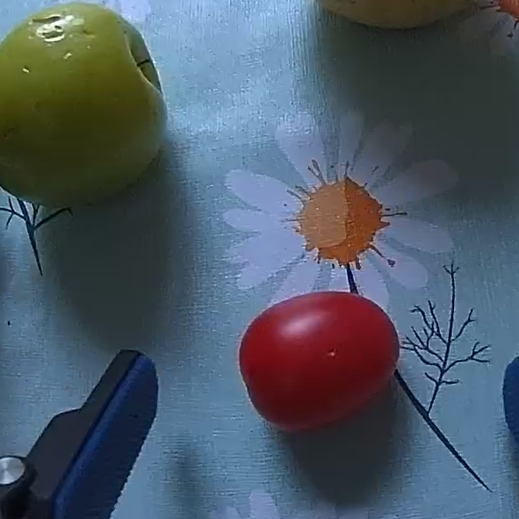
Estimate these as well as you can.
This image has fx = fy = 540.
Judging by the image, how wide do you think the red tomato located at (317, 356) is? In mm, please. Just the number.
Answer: 34
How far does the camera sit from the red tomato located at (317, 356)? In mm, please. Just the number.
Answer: 107
